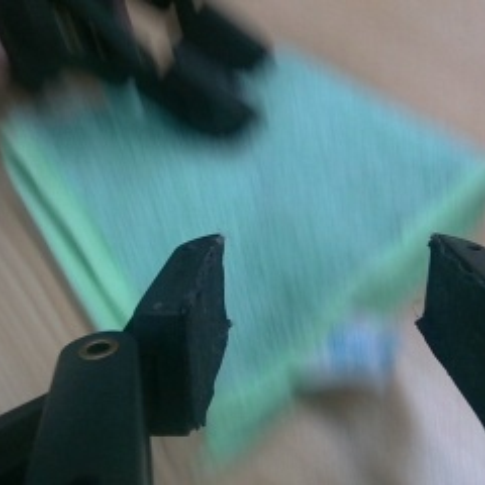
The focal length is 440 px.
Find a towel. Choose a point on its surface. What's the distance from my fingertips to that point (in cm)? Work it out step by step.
Where the fingertips would meet: at (323, 267), depth ≈ 11.2 cm
Towel: at (326, 190), depth ≈ 15.0 cm
Ahead = object depth - fingertip depth = 15.0 - 11.2 = 3.8 cm
Right of the fingertips ≈ 0.4 cm
Down from the fingertips ≈ -2.4 cm
Straight-line distance = sqrt(ahead^2 + right^2 + down^2) = sqrt(3.8^2 + 0.4^2 + (-2.4)^2) = 4.5 cm
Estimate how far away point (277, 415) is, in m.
0.123
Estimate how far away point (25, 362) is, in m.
0.133
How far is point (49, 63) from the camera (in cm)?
12.2
